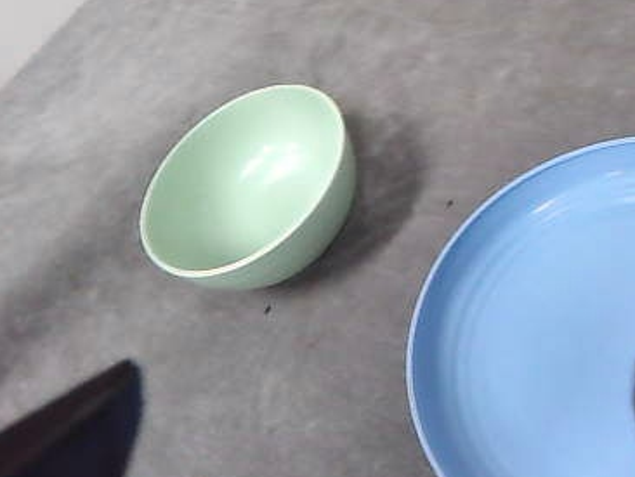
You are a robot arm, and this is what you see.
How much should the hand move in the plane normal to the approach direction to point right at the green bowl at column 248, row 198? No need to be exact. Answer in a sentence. To line the gripper up with the green bowl at column 248, row 198 in its own frame, it should move 0.09 meters left and 0.12 meters down.
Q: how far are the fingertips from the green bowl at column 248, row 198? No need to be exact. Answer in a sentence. The green bowl at column 248, row 198 sits 0.40 meters from the gripper's fingertips.
